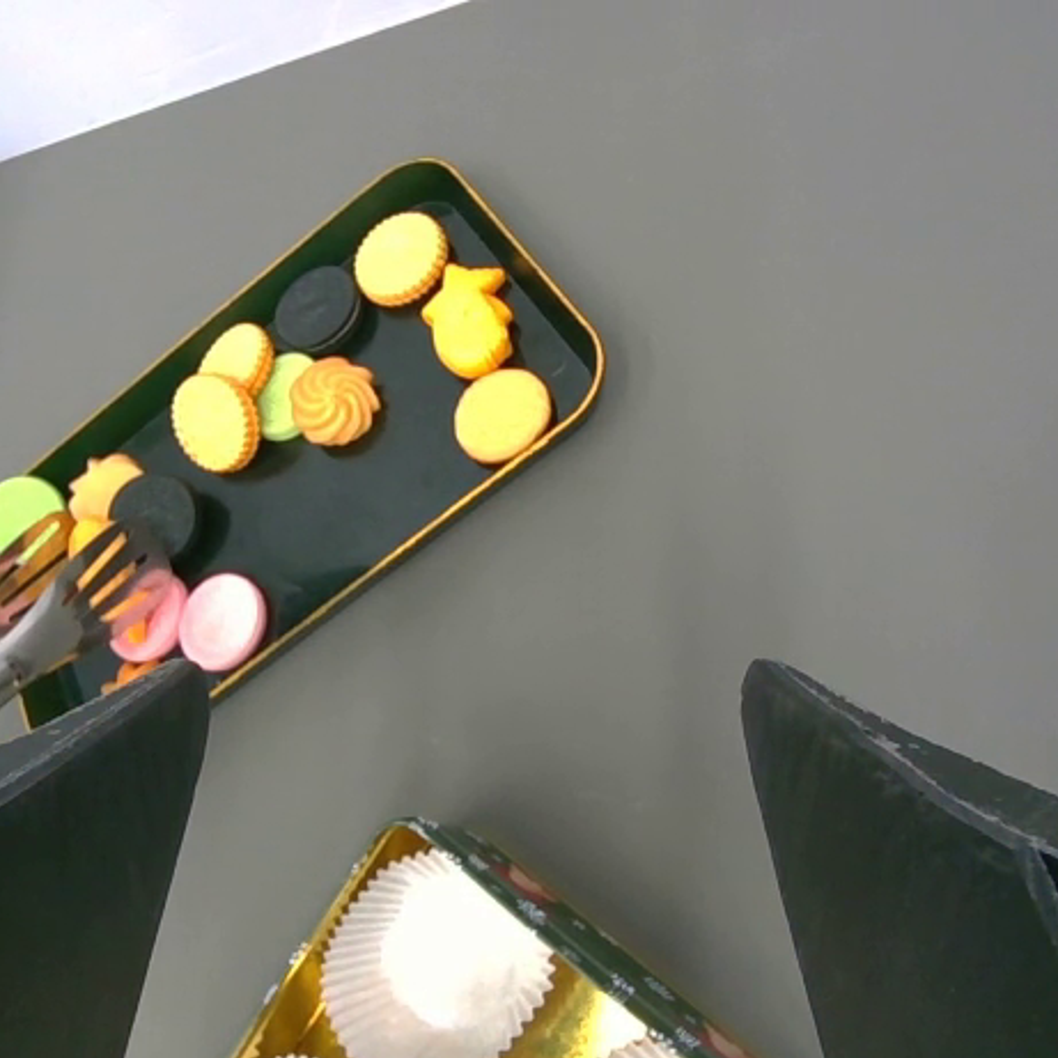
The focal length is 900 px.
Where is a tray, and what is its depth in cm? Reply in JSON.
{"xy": [308, 522], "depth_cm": 41.7}
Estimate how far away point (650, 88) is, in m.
0.42
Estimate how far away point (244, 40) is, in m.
0.53
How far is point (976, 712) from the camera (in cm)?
29.1
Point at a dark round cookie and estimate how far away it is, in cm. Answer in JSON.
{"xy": [320, 310], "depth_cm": 44.1}
